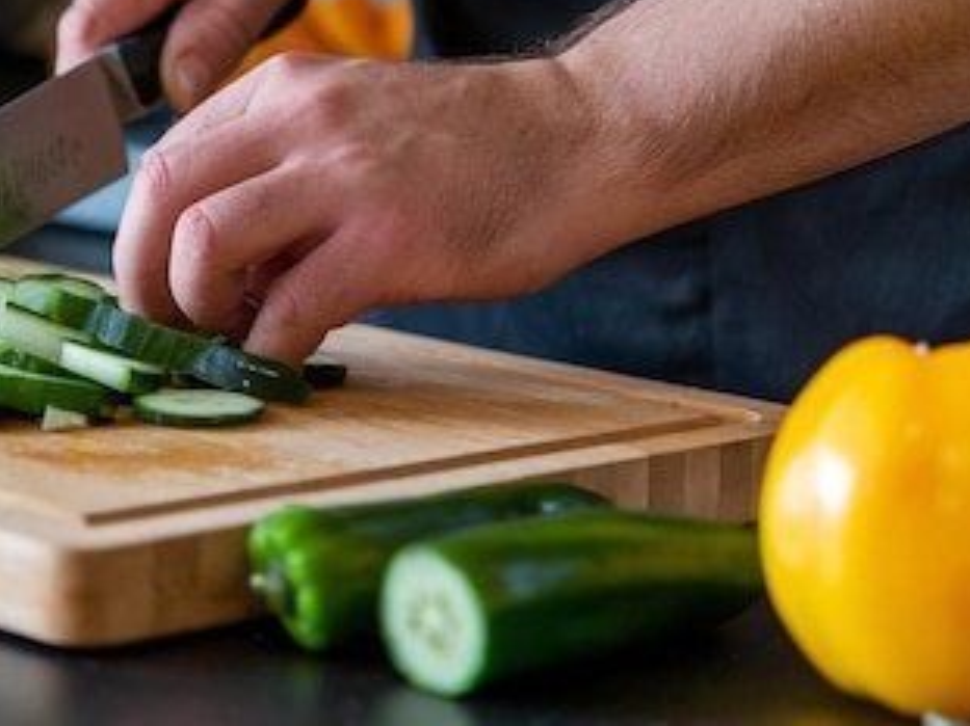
Tell me the distance from the viewpoint to the green bell pepper at pixel x=363, y=543.
[a] 2.71 m
[b] 1.40 m
Answer: [b]
